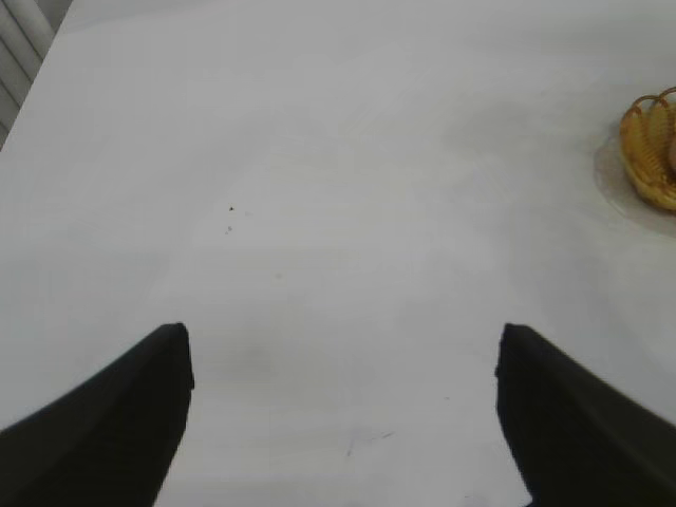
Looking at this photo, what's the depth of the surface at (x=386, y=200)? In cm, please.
43.1 centimeters
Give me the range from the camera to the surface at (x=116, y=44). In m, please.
0.535 meters
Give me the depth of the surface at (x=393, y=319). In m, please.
0.371 meters
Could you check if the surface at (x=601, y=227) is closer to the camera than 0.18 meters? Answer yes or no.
no
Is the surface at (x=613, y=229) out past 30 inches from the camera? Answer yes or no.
no
